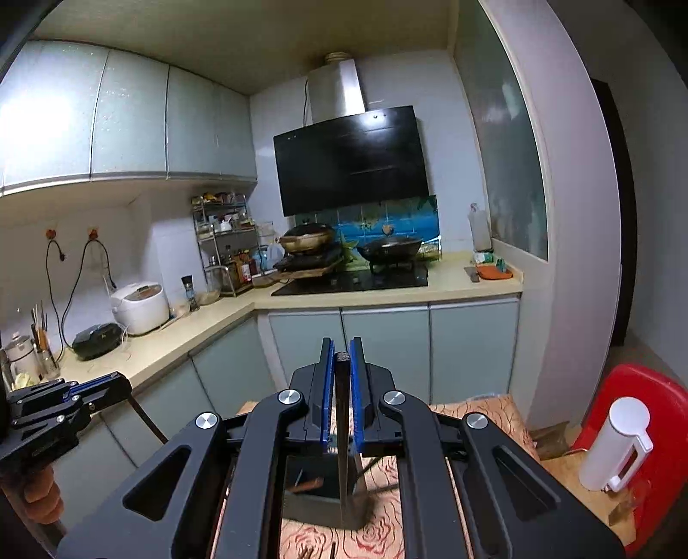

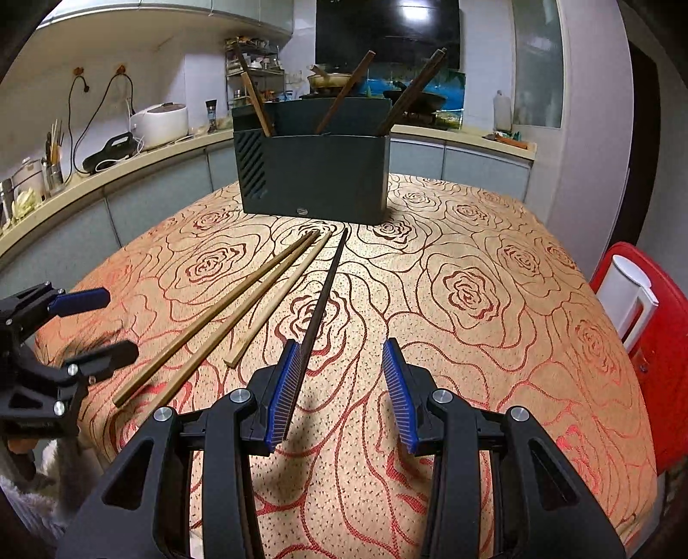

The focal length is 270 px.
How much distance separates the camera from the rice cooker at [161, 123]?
about 78.2 cm
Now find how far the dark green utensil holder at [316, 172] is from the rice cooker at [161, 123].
about 103.4 cm
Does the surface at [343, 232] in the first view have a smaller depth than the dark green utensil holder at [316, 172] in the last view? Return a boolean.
false
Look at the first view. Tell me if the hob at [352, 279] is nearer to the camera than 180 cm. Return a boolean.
true
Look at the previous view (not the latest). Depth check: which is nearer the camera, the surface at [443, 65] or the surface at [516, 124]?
the surface at [516, 124]
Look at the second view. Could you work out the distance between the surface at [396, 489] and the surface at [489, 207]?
about 47.9 cm
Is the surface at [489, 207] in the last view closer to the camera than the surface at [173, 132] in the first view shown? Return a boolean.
true
